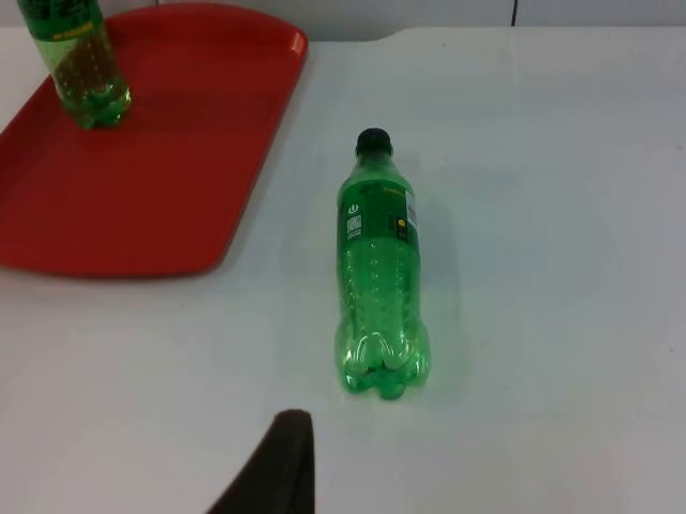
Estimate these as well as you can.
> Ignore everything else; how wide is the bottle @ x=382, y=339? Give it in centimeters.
About 5.7 cm across.
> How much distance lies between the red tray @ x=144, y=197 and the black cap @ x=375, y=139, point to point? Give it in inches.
Somewhere around 8.2 in.
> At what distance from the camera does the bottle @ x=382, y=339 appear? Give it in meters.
Roughly 0.418 m from the viewpoint.
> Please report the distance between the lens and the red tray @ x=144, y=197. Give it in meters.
0.576 m from the camera.
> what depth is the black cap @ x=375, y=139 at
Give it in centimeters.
54.7 cm from the camera.
